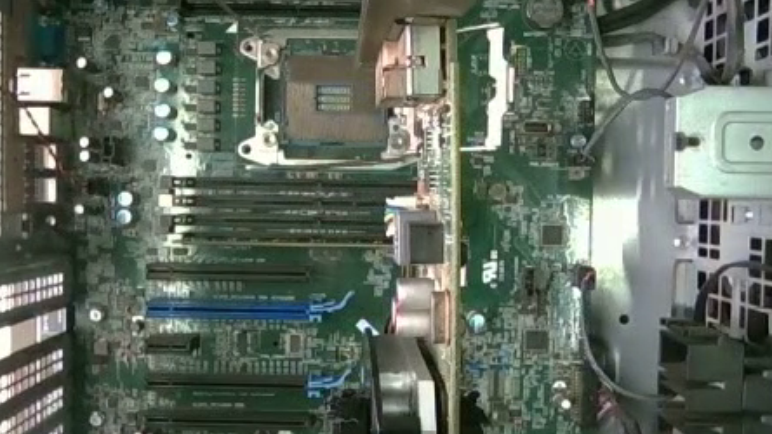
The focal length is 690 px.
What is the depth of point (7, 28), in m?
0.343
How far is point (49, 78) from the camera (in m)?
0.347
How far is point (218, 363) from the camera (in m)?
0.380
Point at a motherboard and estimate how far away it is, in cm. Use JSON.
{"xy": [270, 203], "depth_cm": 37.5}
